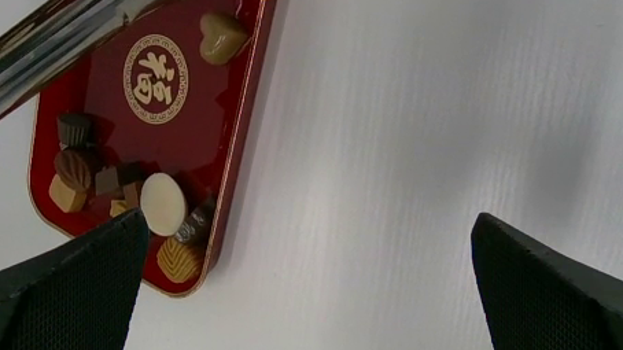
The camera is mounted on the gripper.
Were the gold emblem exchanged with an item placed at the very middle of the picture, in which direction, right or left, would the item be carried? -> left
Suppose the gold emblem and a cup placed at the exact middle of the image trade positions. Which way does the gold emblem travel, left or right? -> right
Trimming one side off the image so that the red tray @ <195, 147> stays in, which side goes, the right or left? -> right
Bucketing x into two bins where bin 0 is the left half, which does the part of the red tray @ <195, 147> fall in, column 1 or column 0? -> column 0
